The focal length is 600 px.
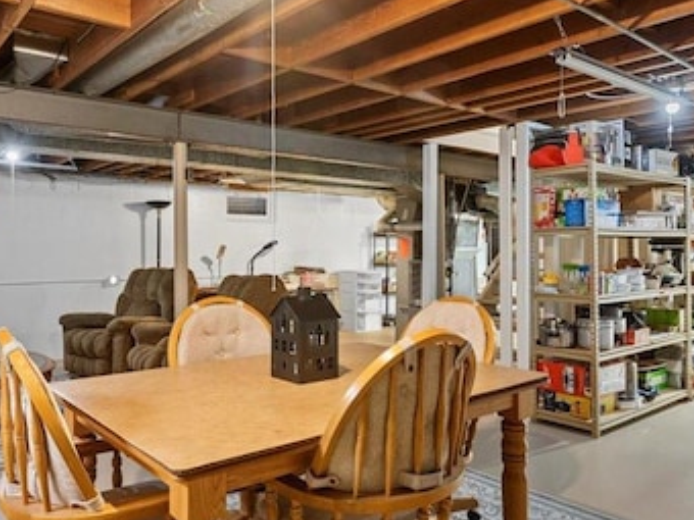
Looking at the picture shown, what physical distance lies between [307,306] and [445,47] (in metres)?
1.61

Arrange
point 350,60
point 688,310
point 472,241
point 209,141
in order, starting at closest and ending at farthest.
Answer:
point 350,60
point 209,141
point 688,310
point 472,241

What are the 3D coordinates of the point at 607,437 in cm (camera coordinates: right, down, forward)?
(177, 121, 428)

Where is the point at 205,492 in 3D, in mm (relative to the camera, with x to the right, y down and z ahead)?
(-331, 537, 1381)

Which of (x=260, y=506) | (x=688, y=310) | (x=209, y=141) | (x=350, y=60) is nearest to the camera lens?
(x=260, y=506)

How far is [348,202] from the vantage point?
9887 millimetres

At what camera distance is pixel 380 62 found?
3.36 m

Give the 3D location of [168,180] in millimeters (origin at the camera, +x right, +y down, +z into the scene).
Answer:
(-2240, -993, 7372)

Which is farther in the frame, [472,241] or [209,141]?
[472,241]

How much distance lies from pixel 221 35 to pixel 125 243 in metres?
4.95

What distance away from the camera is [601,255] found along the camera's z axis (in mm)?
4898

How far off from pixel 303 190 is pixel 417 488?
7.10 meters

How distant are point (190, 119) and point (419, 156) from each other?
2.45m

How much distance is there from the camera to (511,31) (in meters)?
3.06

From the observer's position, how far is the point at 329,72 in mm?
3423

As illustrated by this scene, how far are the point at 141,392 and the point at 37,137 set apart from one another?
3.26 meters

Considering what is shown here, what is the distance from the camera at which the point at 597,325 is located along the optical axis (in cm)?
428

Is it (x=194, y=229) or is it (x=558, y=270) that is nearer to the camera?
(x=558, y=270)

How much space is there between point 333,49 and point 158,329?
266cm

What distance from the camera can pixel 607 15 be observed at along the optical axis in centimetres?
272

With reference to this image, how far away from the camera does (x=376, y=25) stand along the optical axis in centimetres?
275

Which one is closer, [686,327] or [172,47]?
[172,47]

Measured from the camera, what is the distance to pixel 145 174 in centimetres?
704
